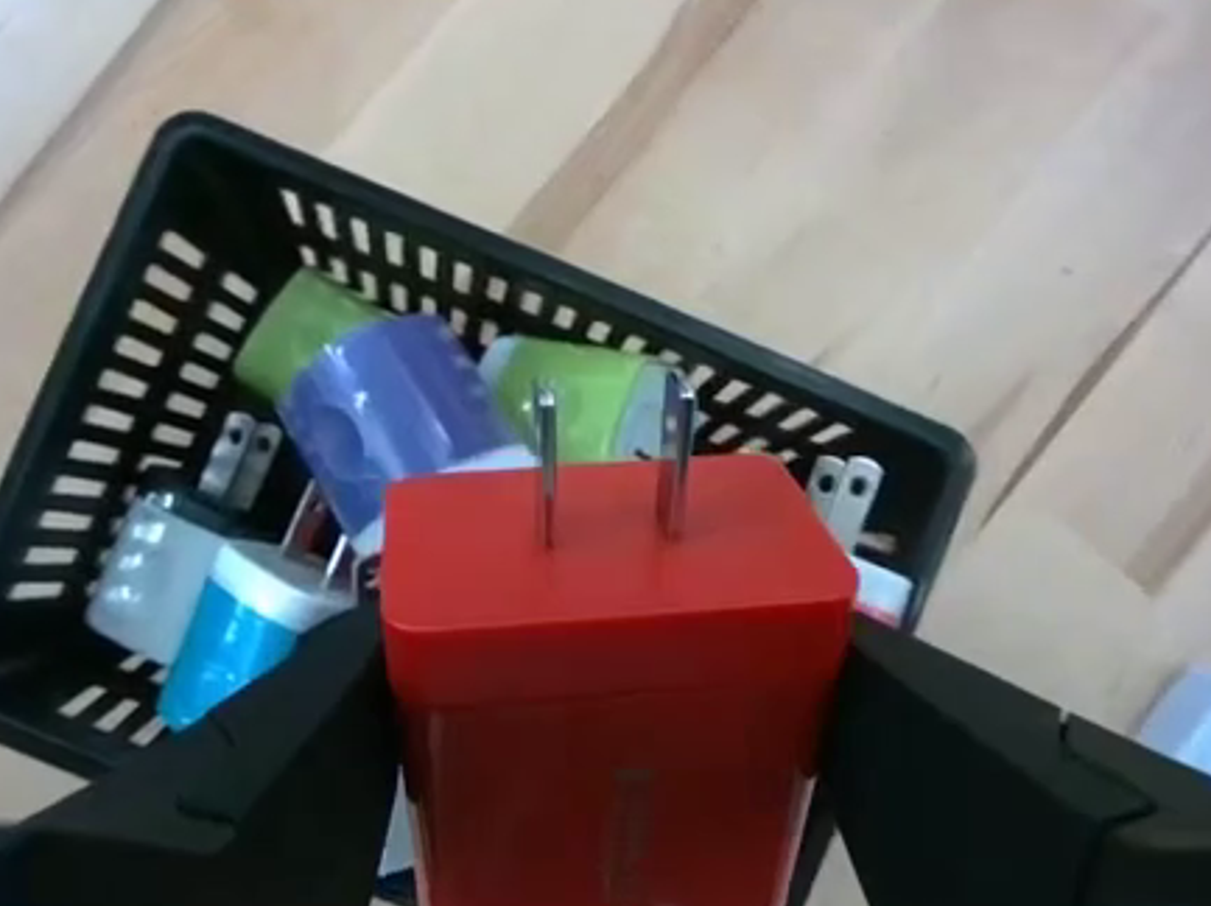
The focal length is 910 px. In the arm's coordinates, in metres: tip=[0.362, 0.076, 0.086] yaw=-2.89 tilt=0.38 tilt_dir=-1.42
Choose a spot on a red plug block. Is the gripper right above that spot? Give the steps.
Red plug block: pixel (616, 647)
Spot straight below the gripper: (611, 634)
Offset right in the image ≈ -0.003 m
Offset up in the image ≈ 0.003 m
Image right, in the arm's axes = (cos(yaw), sin(yaw)) = (cos(-2.89), sin(-2.89)) = (-0.969, -0.249)
Image up, in the arm's axes = (-sin(yaw), cos(yaw)) = (0.249, -0.969)
Move = offset right × image right + offset up × image up = -0.003 × (-0.969, -0.249) + 0.003 × (0.249, -0.969) = (0.004, -0.002) m
New position = tip + move = (0.362, 0.076) + (0.004, -0.002) = (0.366, 0.074) m
Distance to move = √(0.004² + (-0.002)²) = 0.004 m
Lined up (within 0.02 m)? 0.004 < 0.02, so yes
